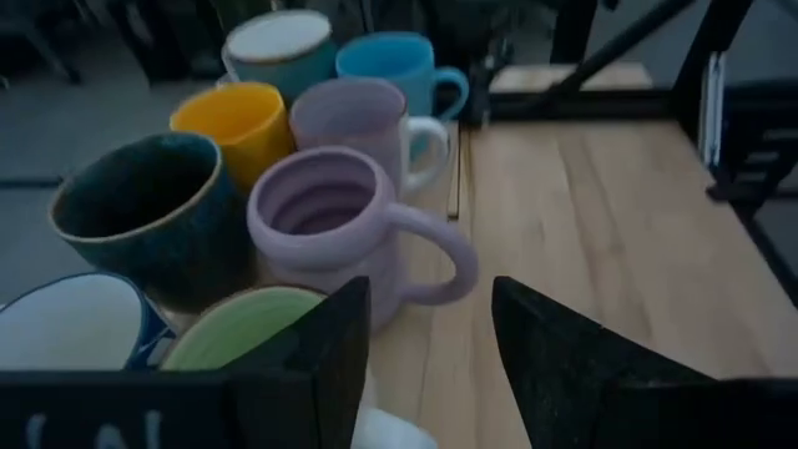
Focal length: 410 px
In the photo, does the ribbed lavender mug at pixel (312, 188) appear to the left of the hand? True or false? true
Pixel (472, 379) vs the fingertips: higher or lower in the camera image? lower
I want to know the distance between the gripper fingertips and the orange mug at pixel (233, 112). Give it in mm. 295 millimetres
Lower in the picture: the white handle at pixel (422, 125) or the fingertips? the fingertips
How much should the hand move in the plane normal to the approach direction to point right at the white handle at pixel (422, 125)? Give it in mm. right by 4 millimetres / up by 25 millimetres
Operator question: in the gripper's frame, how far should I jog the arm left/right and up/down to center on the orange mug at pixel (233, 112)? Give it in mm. left by 151 millimetres / up by 31 millimetres
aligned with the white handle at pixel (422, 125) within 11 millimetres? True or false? false
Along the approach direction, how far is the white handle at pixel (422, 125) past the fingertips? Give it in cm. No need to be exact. 21 centimetres
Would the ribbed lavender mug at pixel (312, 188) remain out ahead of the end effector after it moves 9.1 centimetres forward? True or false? true
